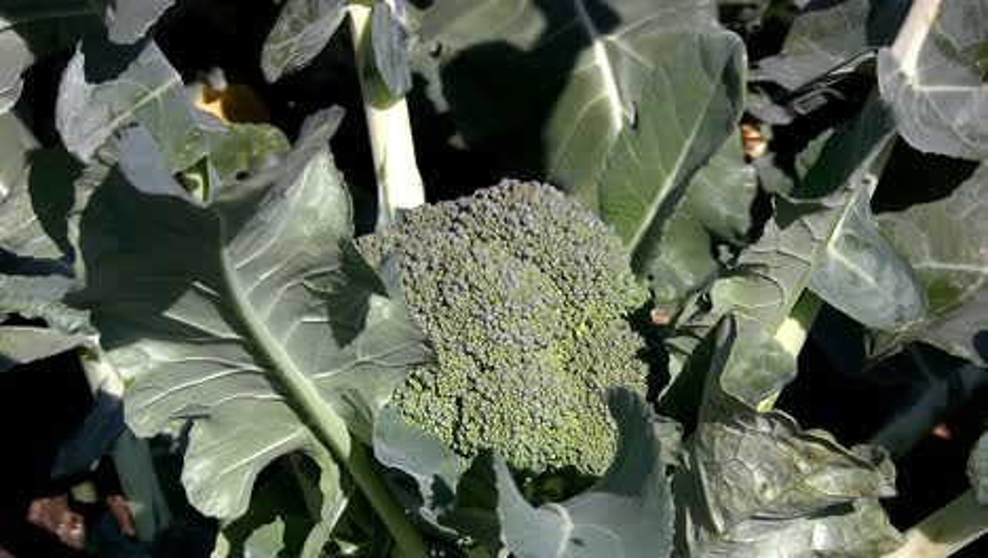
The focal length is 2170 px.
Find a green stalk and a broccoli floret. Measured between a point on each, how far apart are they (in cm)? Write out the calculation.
Green stalk: pixel (129, 453), depth ≈ 135.0 cm
Broccoli floret: pixel (518, 324), depth ≈ 104.3 cm
Gap in the image plane ≈ 25.3 cm
Depth gap = 135.0 − 104.3 = 30.7 cm
Straight-line distance = √(gap in the image plane² + depth gap²) = √(25.3² + 30.7²) = 39.8 cm
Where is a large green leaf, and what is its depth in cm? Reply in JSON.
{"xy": [245, 315], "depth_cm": 97.3}
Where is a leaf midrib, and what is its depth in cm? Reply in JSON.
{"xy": [286, 364], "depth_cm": 101.1}
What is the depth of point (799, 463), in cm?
100.8
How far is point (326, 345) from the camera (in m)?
1.010
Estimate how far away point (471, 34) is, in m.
1.245
